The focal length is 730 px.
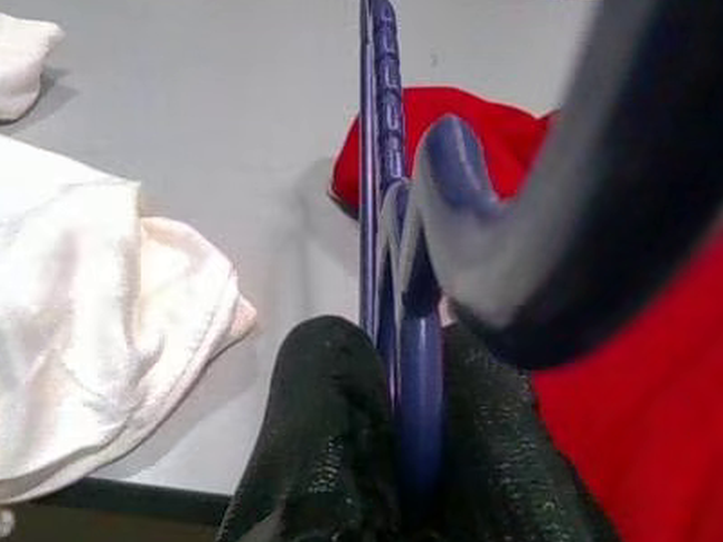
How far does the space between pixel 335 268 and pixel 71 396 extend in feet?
0.418

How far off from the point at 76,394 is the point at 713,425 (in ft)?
0.632

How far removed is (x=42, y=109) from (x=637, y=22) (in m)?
0.407

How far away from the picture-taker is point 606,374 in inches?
9.21

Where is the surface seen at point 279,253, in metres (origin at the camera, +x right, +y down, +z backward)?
(-0.036, -0.007, -0.317)

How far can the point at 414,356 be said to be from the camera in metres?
0.072

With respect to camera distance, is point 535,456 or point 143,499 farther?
point 143,499

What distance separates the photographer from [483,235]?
0.227 ft

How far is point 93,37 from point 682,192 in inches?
20.21

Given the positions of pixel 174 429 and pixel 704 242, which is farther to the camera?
pixel 174 429

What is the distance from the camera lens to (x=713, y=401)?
228 millimetres

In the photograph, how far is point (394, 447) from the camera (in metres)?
0.068

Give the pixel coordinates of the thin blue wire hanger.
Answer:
(380, 197)

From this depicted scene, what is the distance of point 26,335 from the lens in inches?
8.43

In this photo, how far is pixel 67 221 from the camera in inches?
10.06

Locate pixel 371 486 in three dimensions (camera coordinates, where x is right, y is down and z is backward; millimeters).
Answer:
(1, 19, -62)

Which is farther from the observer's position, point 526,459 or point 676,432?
point 676,432

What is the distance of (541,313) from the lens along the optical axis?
6.7 centimetres
